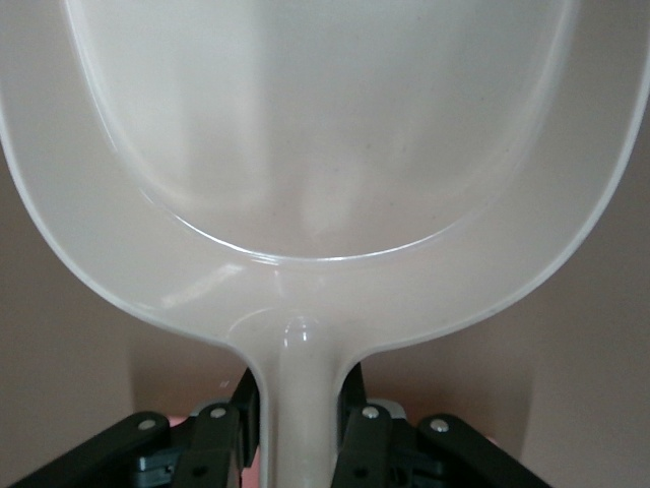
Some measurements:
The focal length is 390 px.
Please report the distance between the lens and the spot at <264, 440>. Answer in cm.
13.2 cm
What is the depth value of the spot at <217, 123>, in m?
0.186 m
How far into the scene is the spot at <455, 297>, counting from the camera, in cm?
15.4 cm
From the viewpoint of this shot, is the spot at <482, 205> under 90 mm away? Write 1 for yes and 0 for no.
0
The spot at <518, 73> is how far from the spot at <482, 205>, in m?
0.060 m
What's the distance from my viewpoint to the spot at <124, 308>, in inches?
5.5 in
